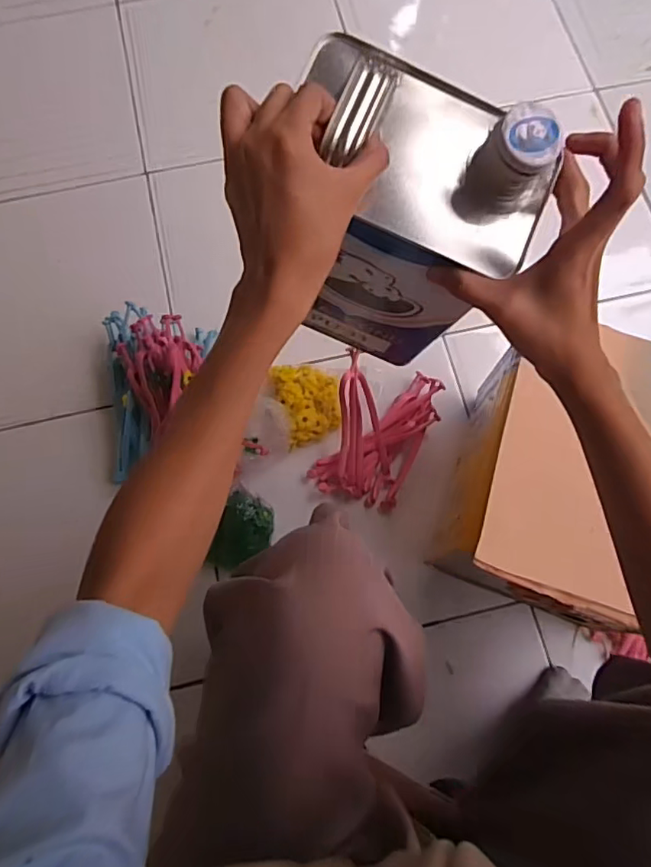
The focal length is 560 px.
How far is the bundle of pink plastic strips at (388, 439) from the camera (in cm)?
74.7
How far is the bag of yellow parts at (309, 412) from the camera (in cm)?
79.0
